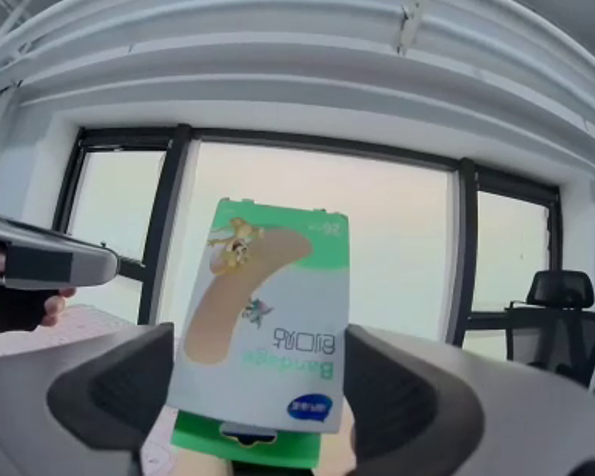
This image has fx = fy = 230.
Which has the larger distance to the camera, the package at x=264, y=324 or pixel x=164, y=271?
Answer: Pixel x=164, y=271
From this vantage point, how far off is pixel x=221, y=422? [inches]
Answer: Roughly 3.0 in
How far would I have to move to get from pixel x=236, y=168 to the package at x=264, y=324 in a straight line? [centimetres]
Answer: Roughly 132.0 cm
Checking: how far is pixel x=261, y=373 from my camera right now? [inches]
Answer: Roughly 3.3 in
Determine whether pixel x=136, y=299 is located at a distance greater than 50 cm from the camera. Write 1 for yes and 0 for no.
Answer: 1
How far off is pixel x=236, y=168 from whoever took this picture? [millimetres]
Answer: Roughly 1288 mm
